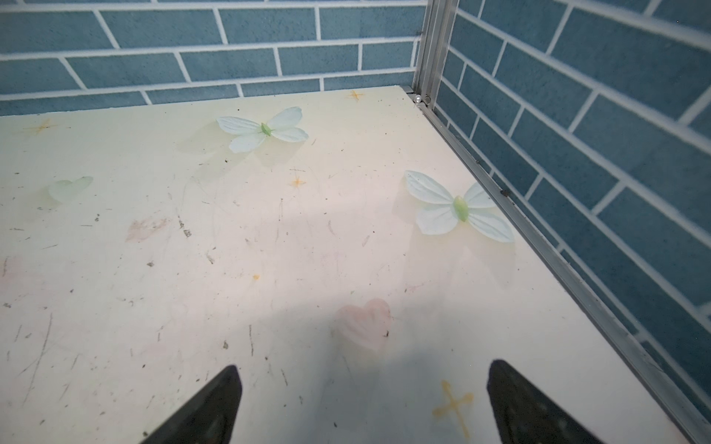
Comparing how far point [376, 409] and point [496, 407] are from the camera, the nearer is point [496, 407].
Looking through the camera, point [196, 192] is about 238 millimetres away.
Point [635, 354] is at a depth of 201 millimetres.
The vector from point [635, 354] to point [496, 407] has a length of 213 millimetres.
Taking depth into account, point [421, 260] and point [340, 356] are 93 millimetres apart.
When point [421, 260] and point [340, 356] are compared by camera distance, the farther is point [421, 260].
The distance from the camera to point [567, 333] is 172 millimetres.
